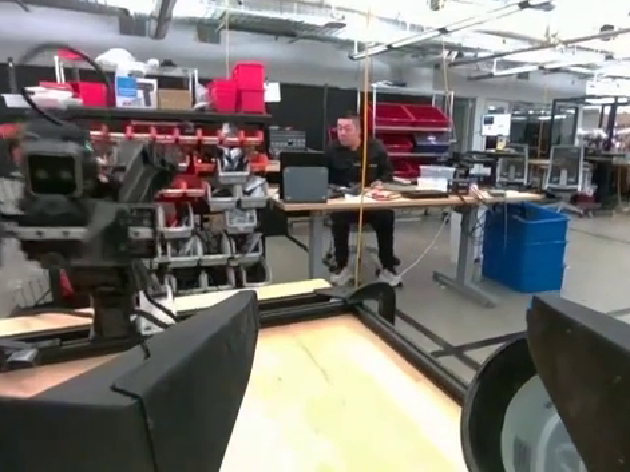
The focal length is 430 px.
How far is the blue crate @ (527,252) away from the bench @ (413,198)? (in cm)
99 cm

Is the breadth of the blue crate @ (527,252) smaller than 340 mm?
no

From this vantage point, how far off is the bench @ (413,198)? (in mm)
2594 mm

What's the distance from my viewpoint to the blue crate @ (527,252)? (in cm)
298 cm

